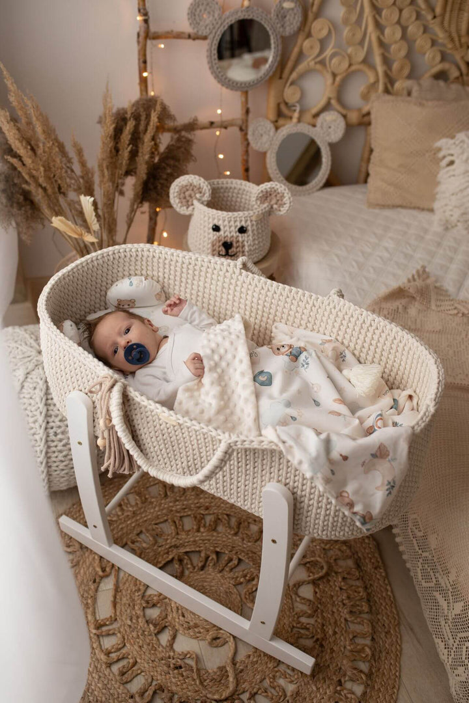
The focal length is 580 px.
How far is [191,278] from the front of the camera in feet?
4.67

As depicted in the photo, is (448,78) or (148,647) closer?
(148,647)

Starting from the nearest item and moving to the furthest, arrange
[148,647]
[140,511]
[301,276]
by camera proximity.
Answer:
[148,647] → [140,511] → [301,276]

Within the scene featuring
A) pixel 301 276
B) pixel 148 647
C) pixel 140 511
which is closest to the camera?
pixel 148 647

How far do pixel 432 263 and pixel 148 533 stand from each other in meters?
1.19

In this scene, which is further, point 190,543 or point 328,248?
point 328,248

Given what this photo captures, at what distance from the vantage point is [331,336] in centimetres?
131

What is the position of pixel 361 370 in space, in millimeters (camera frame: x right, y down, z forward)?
(266, 39, 1210)

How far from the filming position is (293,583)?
1.38 metres

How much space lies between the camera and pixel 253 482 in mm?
1023

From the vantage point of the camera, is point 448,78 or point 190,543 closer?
point 190,543

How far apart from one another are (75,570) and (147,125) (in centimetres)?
126

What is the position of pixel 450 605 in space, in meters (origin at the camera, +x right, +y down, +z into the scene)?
(0.43, 0.51, 1.15)

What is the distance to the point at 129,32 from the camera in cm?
185

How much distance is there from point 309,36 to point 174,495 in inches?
63.6

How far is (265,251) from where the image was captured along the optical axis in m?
1.77

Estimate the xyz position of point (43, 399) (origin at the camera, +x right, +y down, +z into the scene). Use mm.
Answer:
(-494, 126, 1491)

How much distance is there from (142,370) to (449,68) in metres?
1.67

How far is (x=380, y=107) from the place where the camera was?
2.04 metres

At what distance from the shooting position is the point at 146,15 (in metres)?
1.76

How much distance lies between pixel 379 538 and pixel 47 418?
908 millimetres

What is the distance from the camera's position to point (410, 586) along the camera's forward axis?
138 centimetres

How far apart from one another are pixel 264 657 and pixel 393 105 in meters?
1.78
